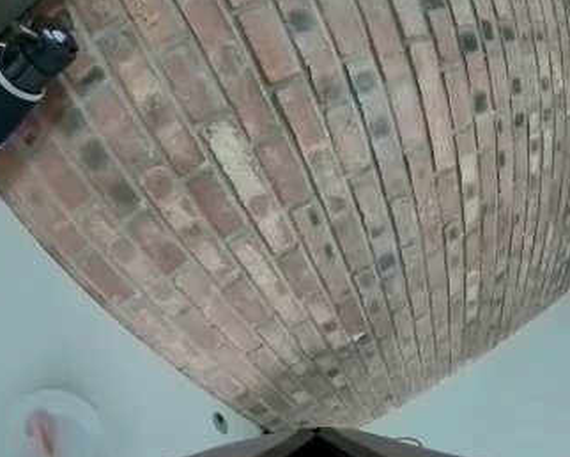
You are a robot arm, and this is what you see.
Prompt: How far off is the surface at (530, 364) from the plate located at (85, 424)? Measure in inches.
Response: 53.1 inches

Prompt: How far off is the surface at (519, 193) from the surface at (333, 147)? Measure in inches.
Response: 20.3 inches

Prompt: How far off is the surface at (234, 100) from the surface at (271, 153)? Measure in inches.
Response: 3.6 inches

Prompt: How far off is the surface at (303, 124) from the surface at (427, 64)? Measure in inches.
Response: 9.5 inches

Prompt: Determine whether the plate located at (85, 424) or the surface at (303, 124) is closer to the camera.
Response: The plate located at (85, 424)

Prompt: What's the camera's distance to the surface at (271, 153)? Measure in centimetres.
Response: 41.6 centimetres

